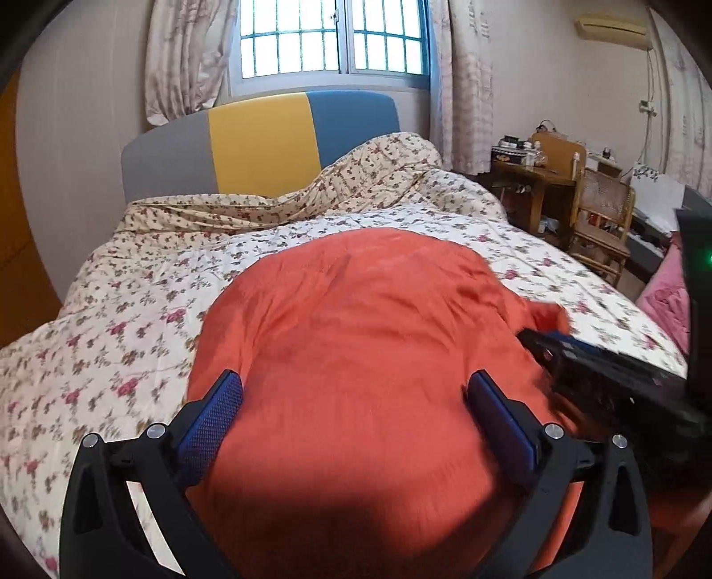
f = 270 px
[request] Say the depth of the spot at x=313, y=421.
[reply] Looks like 8.8 centimetres.
[request] Who is nearer to the camera, the spot at x=380, y=288 or the spot at x=347, y=257?
[reply] Going with the spot at x=380, y=288.
[request] Distance of the spot at x=246, y=433 from the lens?
[reply] 8.4 centimetres or so.
[request] Checking: how far is the spot at x=472, y=507 from my camera right now?
[reply] Roughly 6.3 centimetres from the viewpoint.
[request] The spot at x=472, y=507 to the spot at x=246, y=433, how far?
[reply] 8.2 centimetres or so.
[request] Is the separation between the spot at x=307, y=460 and the camera under 13 centimetres?
[reply] yep
[request] How far away from the viewer does the spot at x=535, y=324 sit?
[reply] Approximately 18.3 centimetres.
